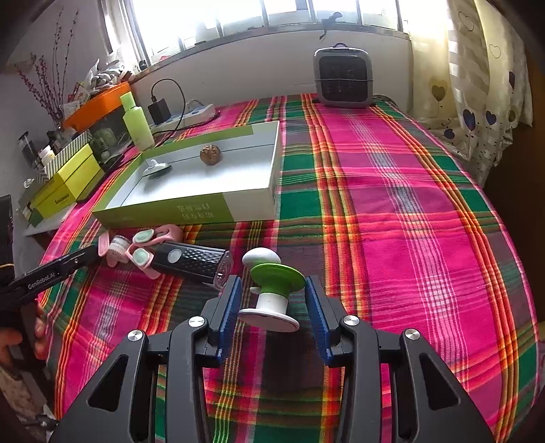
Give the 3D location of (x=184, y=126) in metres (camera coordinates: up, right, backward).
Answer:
(0.255, -0.216, -0.449)

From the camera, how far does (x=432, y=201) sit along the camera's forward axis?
0.534 feet

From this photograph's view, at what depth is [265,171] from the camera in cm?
23.6

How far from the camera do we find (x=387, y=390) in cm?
7.9

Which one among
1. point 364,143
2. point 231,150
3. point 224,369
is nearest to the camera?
point 224,369

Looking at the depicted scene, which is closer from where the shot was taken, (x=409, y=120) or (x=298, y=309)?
(x=298, y=309)

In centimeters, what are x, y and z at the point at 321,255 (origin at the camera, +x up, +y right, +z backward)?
(-1.9, 3.8, -15.1)

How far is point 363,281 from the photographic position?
0.429 ft

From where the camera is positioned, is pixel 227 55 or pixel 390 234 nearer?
pixel 390 234

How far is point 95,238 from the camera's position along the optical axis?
225 mm

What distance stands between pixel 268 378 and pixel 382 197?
0.582 ft

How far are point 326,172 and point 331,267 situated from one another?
116 mm

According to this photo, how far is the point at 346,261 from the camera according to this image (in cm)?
14.3

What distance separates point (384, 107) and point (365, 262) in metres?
0.402

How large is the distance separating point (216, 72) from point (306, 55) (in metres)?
0.280

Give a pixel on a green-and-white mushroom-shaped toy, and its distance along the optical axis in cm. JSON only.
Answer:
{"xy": [273, 290], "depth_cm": 10.7}

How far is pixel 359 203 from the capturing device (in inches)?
7.01

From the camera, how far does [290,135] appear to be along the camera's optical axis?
0.963ft
